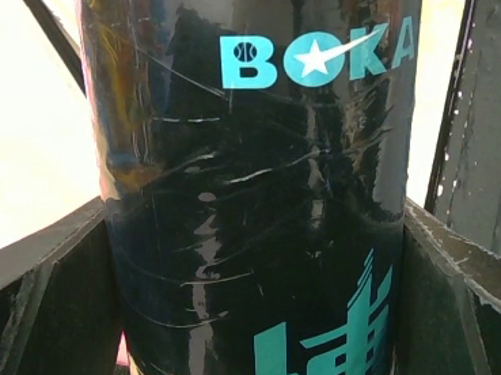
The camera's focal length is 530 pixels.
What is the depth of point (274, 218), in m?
0.09
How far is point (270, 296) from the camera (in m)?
0.09
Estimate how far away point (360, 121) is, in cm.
8.7
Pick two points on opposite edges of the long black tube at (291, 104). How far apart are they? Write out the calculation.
True size ≈ 5.7 cm
Endpoints: (91, 104), (412, 104)
Size in the image = 412 − 91 = 321 px
